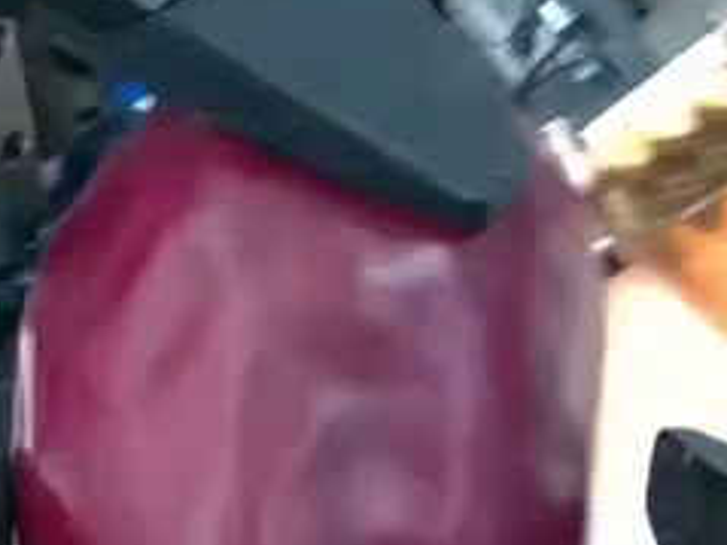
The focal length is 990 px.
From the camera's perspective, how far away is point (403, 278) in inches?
3.61

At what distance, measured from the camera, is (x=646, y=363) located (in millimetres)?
579

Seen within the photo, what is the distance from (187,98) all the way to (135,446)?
0.03 m

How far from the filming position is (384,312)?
0.298ft

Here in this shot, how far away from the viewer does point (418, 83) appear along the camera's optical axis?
9.7cm

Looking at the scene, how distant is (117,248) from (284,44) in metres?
0.03

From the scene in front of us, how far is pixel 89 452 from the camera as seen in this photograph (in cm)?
9.1

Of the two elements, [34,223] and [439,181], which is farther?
[34,223]

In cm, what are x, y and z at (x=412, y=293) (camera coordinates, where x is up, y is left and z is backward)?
(-0.2, -0.4, -9.2)

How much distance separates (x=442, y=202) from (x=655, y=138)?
365mm

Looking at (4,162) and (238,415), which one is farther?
(4,162)

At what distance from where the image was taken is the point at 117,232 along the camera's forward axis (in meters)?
0.10

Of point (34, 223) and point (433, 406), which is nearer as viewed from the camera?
point (433, 406)

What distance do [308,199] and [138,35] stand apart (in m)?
0.02

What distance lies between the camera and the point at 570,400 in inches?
4.00

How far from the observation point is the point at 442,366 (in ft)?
0.30

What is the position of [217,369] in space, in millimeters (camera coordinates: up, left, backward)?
(-9, 14, -90)

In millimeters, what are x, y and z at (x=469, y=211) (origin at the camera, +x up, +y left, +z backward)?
(5, -9, -93)

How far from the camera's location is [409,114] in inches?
3.72

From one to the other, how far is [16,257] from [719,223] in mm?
297
